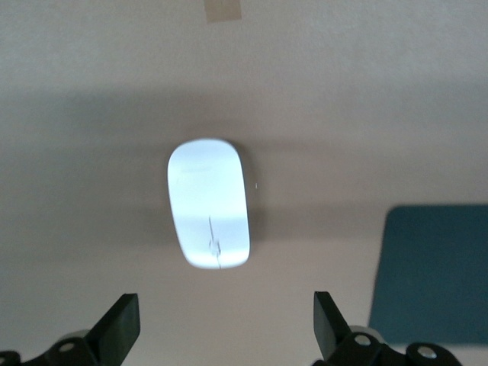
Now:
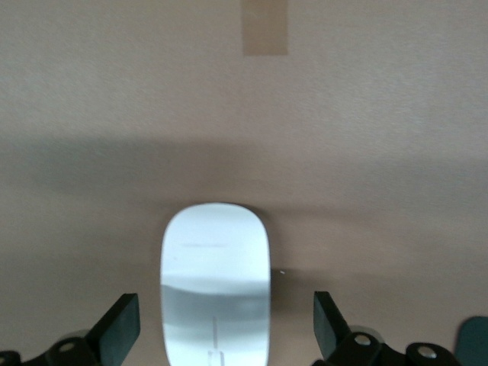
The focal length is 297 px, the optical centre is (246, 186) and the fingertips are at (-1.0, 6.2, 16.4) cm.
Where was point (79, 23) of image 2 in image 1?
[77, 8]
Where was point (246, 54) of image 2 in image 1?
[210, 21]
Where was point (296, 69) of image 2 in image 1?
[250, 29]
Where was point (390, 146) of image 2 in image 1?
[327, 84]
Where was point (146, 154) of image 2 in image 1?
[145, 108]
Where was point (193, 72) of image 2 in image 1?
[171, 40]
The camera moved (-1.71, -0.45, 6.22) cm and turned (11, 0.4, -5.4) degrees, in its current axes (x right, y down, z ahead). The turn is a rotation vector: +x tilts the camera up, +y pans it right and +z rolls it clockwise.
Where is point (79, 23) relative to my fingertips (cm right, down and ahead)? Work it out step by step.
Same point in image 1: (77, 8)
Lens distortion: small
With the camera's turn undone = (77, 8) rotated by (-11, -0.4, 5.4) degrees = (103, 64)
Shift in y = 64 − 23 = 41 px
Pixels from centre = 64 − 186 = -122 px
Depth = (focal length × move down − pixels from centre × move ahead) / shift = (297 × (-0.45) − (-122) × 6.22) / 41 = (-133.65 − (-758.84)) / 41 = 625.19 / 41 = 15.2 cm
Right of the camera ≈ -8.7 cm
Down from the camera ≈ -8.5 cm
From the fingertips = (right, down, depth) − fingertips = (-8.7, -8.5, 15.2) − (-1.0, 6.2, 16.4) = (-7.7, -14.7, -1.2) cm
Would closing now pinch that exact spot? no
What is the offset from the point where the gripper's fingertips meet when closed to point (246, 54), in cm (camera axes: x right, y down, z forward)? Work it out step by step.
Same point in image 1: (210, 21)
Lens distortion: small
With the camera's turn undone = (210, 21) rotated by (-11, -0.4, 5.4) degrees = (223, 87)
Shift in y = 87 − 54 = 33 px
Pixels from centre = 87 − 186 = -99 px
Depth = (focal length × move down − pixels from centre × move ahead) / shift = (297 × (-0.45) − (-99) × 6.22) / 33 = (-133.65 − (-615.78)) / 33 = 482.13 / 33 = 14.6 cm
Right of the camera = (x − centre x) × depth / focal length = (246 − 246) × 14.6 / 297 = 0.0 cm
Down from the camera = (y − centre y) × depth / focal length = (54 − 186) × 14.6 / 297 = -6.5 cm
From the fingertips = (right, down, depth) − fingertips = (0.0, -6.5, 14.6) − (-1.0, 6.2, 16.4) = (1.0, -12.7, -1.8) cm
Would closing now pinch that exact spot? no
